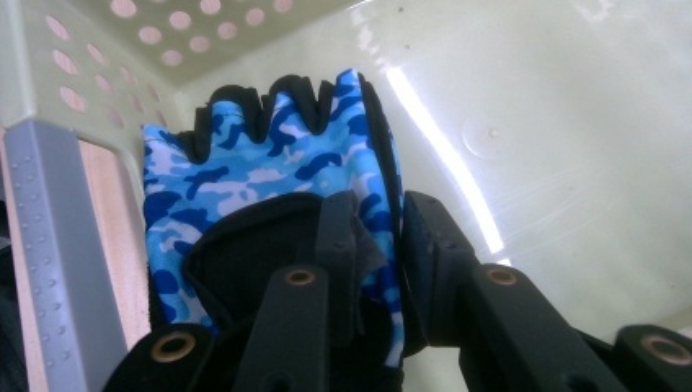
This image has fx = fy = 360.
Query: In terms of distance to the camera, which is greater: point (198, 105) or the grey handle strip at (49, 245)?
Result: I'd go with point (198, 105).
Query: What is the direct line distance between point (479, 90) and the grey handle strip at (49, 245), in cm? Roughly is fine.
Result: 17 centimeters
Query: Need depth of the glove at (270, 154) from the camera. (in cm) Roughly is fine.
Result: Somewhere near 11 centimeters.
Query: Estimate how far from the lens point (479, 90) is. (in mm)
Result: About 168 millimeters from the camera.
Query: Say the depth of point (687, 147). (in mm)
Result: Around 150 millimeters.
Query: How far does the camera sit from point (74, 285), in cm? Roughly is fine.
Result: Somewhere near 9 centimeters.
